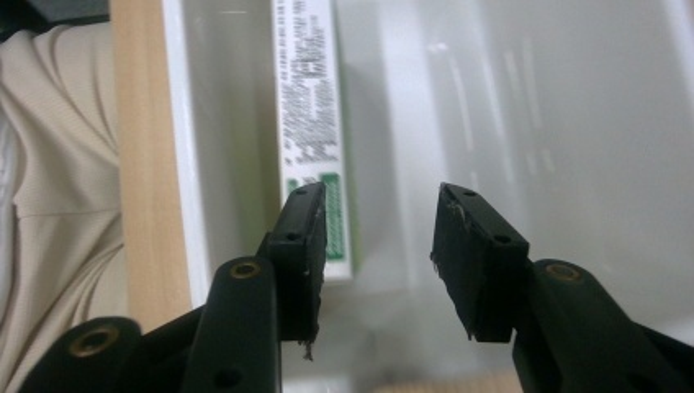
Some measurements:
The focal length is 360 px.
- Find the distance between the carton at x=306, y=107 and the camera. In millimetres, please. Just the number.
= 154
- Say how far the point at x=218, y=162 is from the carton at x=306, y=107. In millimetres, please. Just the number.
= 124
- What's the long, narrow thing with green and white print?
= A slim printed box
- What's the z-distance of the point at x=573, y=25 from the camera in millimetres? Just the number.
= 258
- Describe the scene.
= A black two-fingered gripper is held open over a glossy white bin. Inside the bin, near its left side, lies a long white box with dark text and a green panel. A light wooden edge and some beige fabric are visible to the left of the bin.
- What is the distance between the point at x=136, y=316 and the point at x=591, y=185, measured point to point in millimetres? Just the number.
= 326
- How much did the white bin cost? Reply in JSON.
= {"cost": null, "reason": "The photo doesn't show what the bin cost."}
